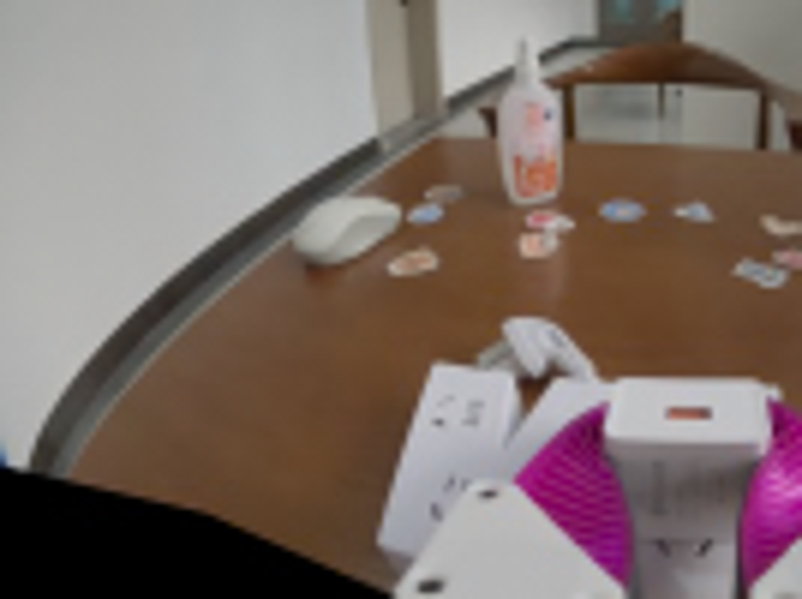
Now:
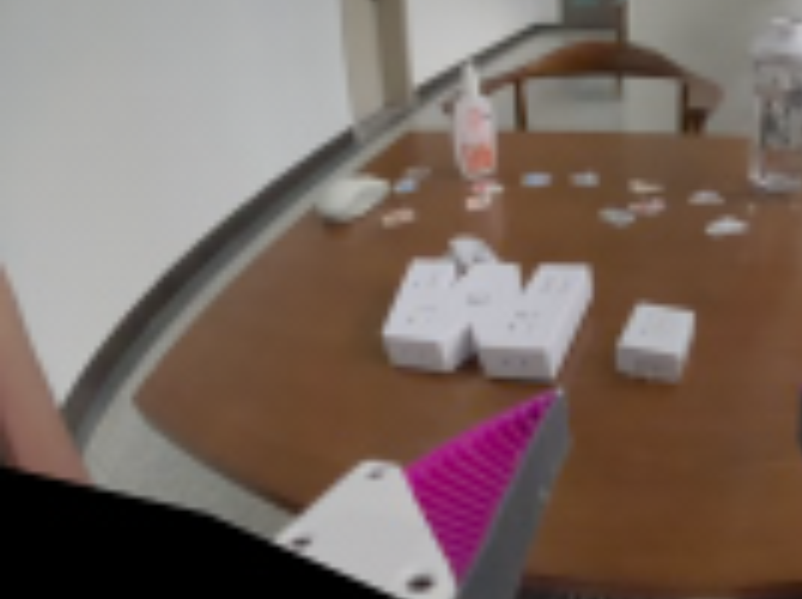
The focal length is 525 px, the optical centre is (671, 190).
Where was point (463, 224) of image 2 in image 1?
[515, 280]
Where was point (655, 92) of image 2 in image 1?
[724, 106]
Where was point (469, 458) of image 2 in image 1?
on the gripper
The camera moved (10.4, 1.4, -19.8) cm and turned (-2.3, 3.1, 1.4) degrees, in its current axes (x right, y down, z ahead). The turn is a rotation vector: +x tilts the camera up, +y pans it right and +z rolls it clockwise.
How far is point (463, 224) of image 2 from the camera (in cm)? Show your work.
Match in image 1: (515, 280)
Lens distortion: too large to triangulate
Depth by eye ≈ 54.6 cm
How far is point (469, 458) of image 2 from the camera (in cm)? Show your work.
Match in image 1: it moves with the camera, so can't triangulate
Depth by eye ≈ 10.8 cm
